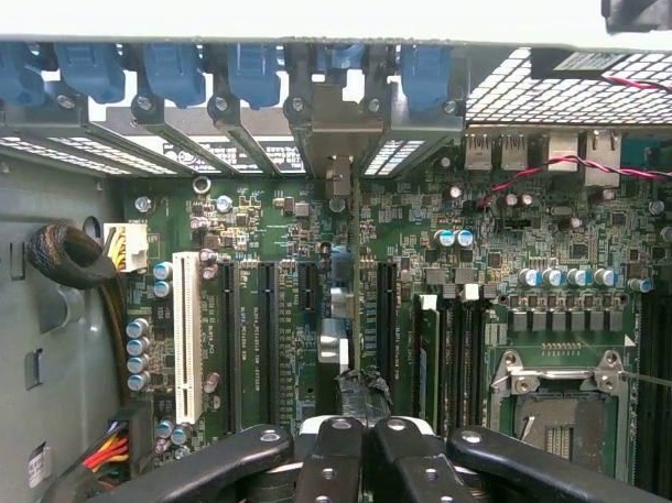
- the surface at [197, 461]–the surface at [423, 244] distance: 6.5 inches
- the surface at [530, 81]–the surface at [151, 404] distance: 8.9 inches
- the surface at [88, 77]–the surface at [145, 350] distance: 6.2 inches
- the surface at [145, 350] compared to the surface at [197, 461], nearer: The surface at [197, 461]
- depth at the surface at [151, 404]: 8.8 inches
- the surface at [423, 244] z distance from camera: 9.0 inches
- the surface at [88, 77] or the surface at [23, 345] farther away: The surface at [23, 345]
